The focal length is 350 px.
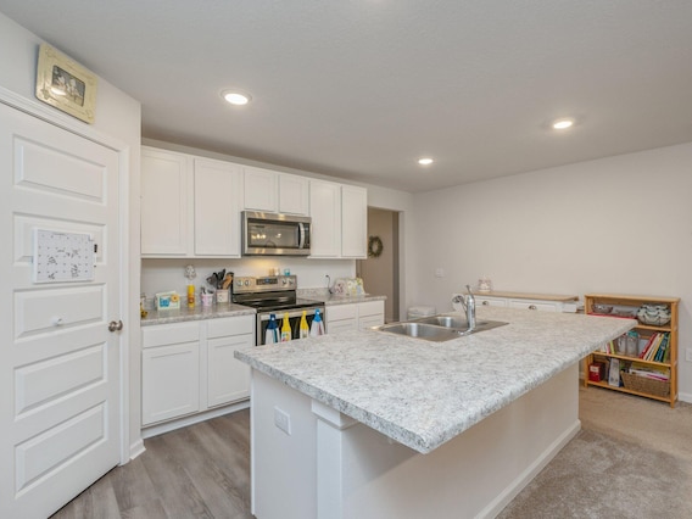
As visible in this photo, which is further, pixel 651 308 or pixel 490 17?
pixel 651 308

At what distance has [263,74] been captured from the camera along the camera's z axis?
2.05 m

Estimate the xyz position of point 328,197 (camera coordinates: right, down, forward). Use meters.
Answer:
(-0.20, -0.71, 4.05)

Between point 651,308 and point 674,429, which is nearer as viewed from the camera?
point 674,429

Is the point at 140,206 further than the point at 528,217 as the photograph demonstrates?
No

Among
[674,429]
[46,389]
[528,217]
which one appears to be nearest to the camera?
[46,389]

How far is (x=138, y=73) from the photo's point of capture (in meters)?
2.07

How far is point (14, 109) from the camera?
5.40ft

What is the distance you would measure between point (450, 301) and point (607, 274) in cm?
191

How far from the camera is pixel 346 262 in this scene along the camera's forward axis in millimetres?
4667

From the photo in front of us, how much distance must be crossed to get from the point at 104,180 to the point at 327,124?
61.4 inches

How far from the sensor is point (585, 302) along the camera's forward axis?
3.46 m

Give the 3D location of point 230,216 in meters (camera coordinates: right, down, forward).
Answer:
(-1.06, -0.40, 3.28)

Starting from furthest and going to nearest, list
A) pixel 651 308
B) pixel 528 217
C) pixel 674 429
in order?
pixel 528 217 > pixel 651 308 > pixel 674 429

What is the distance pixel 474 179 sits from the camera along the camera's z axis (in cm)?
454

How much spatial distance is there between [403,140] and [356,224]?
1.45 metres

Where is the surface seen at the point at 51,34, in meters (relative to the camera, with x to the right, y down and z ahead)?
(-1.42, -1.09, 1.75)

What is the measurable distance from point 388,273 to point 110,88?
455 centimetres

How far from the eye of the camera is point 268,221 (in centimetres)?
349

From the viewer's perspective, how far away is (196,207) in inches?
121

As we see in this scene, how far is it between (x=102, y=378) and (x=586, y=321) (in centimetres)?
300

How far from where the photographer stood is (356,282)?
444 cm

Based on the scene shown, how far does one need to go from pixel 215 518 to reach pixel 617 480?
2261 millimetres
